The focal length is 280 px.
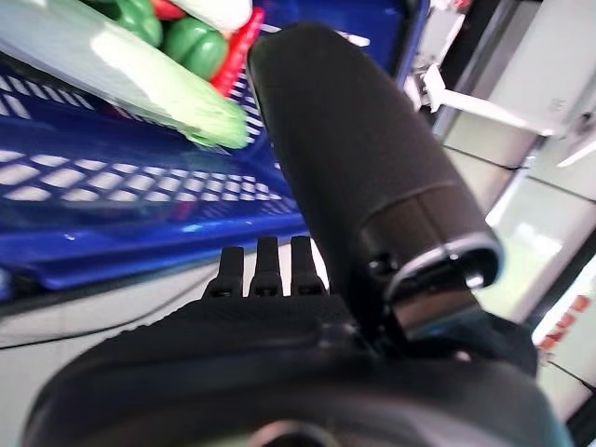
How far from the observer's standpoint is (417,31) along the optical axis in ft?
0.680
